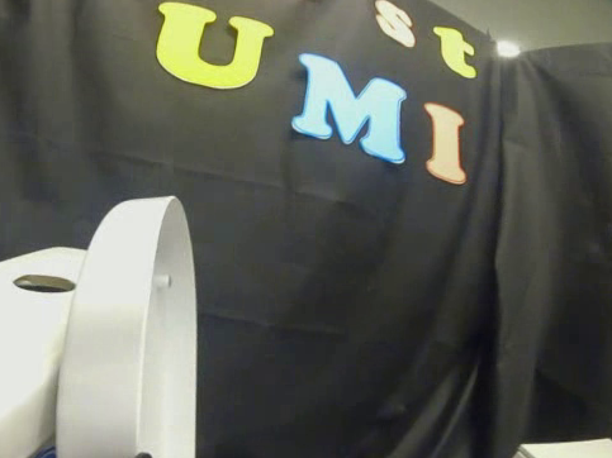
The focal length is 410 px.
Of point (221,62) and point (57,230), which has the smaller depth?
point (57,230)
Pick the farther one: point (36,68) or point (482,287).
point (482,287)
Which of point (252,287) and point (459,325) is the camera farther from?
point (459,325)
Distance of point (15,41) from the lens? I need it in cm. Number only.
81.0
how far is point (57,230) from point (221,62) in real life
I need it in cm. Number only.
68.6
